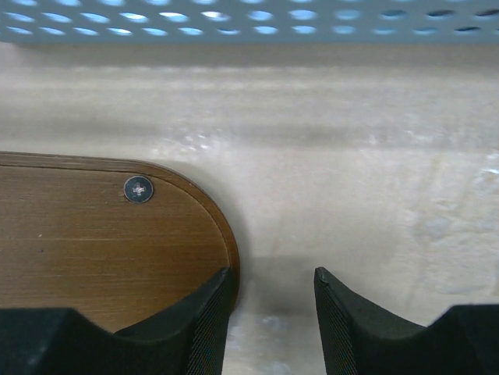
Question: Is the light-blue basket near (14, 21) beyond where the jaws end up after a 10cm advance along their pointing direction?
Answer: No

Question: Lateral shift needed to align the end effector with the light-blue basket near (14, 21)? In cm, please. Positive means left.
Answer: 9.6

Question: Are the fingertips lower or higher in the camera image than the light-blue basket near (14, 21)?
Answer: Lower

